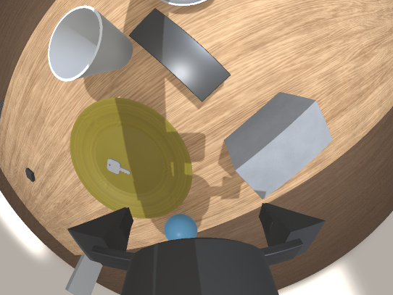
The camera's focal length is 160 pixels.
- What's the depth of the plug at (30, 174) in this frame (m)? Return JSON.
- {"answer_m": 0.29}
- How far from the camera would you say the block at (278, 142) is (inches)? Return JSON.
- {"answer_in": 6}
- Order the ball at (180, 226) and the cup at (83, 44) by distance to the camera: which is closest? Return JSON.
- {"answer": "cup"}
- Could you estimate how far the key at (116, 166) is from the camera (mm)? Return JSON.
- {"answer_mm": 264}
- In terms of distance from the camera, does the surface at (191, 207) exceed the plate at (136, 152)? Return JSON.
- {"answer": true}
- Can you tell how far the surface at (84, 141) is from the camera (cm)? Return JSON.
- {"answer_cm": 24}
